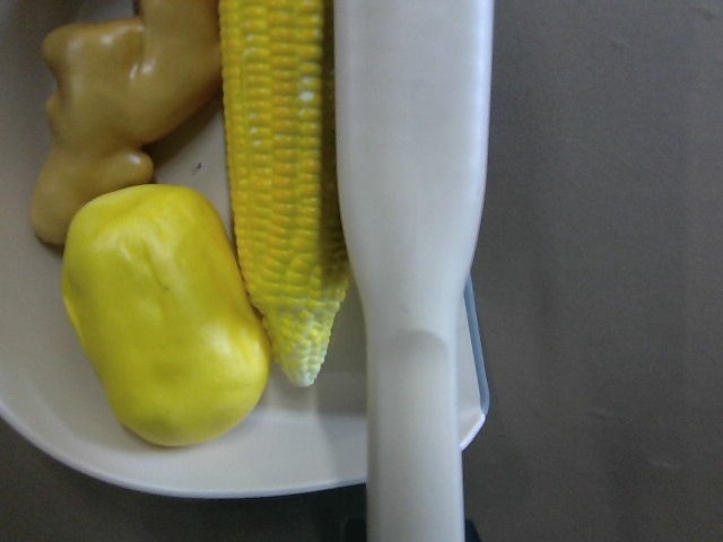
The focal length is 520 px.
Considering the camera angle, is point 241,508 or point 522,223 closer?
point 522,223

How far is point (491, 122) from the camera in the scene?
0.641 ft

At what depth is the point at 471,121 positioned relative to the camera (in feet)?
0.42

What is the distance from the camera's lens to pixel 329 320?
0.18m

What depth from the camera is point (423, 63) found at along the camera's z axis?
12.4cm

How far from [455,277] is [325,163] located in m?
0.05

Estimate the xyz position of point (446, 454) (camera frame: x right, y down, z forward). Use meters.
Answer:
(0.020, 0.045, 0.126)

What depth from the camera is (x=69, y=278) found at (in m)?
0.17

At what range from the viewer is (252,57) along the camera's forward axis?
0.15 meters

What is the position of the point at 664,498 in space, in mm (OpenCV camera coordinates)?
(124, 94, 214)

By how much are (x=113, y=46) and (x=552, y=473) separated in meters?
0.23

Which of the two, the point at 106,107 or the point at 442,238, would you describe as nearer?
the point at 442,238

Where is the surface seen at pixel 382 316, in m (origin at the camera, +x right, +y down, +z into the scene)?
(0.005, 0.012, 0.130)

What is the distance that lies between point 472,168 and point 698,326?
13.5cm

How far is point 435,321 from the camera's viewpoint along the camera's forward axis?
12.8 centimetres

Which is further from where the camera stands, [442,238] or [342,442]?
[342,442]

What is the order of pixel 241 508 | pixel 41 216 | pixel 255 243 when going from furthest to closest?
pixel 241 508, pixel 41 216, pixel 255 243

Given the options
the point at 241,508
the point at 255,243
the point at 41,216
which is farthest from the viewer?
the point at 241,508

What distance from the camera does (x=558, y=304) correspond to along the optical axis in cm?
20.5

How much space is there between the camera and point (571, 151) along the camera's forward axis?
0.20 meters

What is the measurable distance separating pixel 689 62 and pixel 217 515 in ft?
0.86

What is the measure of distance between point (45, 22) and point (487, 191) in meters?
0.18

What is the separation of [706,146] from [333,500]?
204 millimetres
